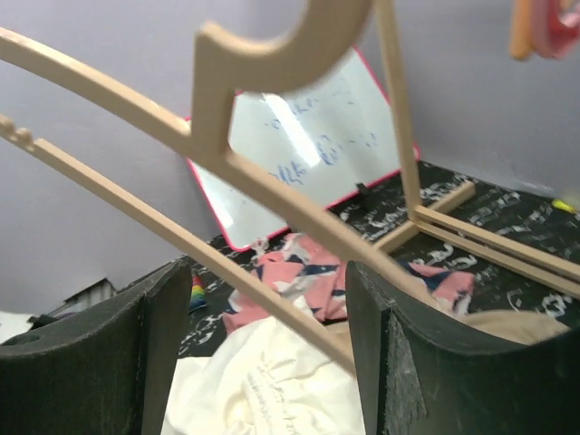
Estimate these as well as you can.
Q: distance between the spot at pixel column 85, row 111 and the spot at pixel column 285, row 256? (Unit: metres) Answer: about 0.466 metres
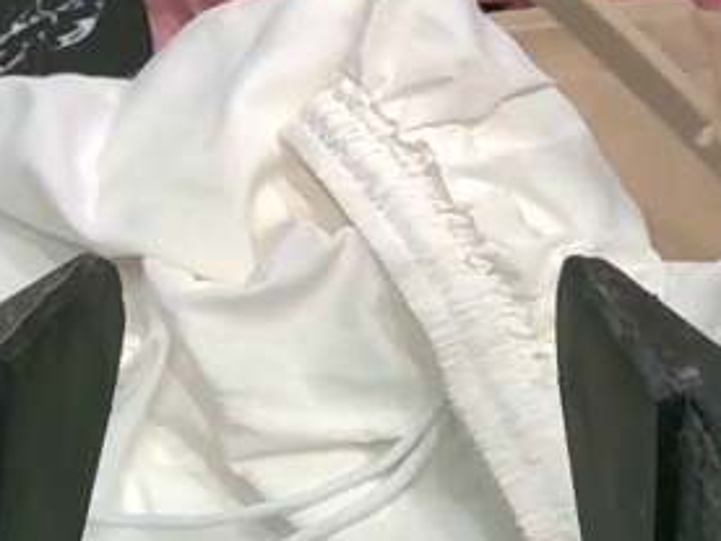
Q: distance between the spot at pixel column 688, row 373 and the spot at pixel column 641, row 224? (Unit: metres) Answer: about 0.379 metres
